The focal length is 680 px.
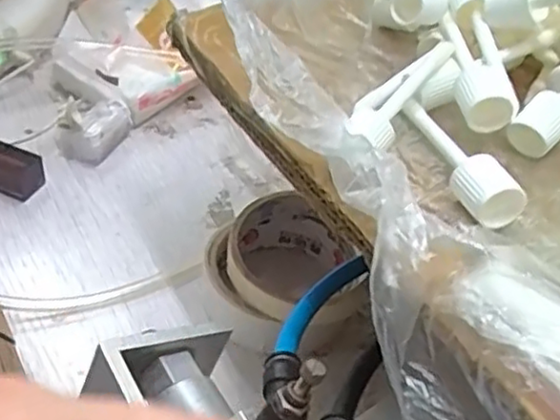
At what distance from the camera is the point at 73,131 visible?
18.16 inches

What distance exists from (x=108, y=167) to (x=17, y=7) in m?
0.190

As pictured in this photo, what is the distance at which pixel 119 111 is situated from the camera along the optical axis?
1.554 ft

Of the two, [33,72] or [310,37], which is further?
[33,72]

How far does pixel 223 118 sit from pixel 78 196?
136 millimetres

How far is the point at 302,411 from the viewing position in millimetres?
224

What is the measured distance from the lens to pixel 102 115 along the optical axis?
1.538 feet

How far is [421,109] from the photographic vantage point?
28.0 cm

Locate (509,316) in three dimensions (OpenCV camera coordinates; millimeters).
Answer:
(65, 30, 195)

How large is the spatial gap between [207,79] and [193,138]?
0.627ft

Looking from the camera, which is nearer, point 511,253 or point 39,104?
point 511,253

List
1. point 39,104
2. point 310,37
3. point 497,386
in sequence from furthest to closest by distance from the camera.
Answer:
point 39,104, point 310,37, point 497,386

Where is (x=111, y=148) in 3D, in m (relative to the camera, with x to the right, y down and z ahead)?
(-0.120, -0.044, 0.476)

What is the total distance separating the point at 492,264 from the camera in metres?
0.207

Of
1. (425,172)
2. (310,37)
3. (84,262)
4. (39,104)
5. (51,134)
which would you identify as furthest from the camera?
(39,104)

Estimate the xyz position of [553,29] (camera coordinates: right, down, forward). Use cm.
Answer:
(11.9, -7.9, 30.3)

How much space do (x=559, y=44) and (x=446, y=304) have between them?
0.522 ft

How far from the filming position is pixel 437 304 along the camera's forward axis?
20.6 cm

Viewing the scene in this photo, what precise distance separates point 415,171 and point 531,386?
9.9 centimetres

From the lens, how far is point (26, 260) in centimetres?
40.5

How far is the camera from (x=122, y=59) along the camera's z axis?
19.47 inches

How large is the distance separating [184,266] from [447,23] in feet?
0.664

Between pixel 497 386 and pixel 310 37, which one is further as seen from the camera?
pixel 310 37
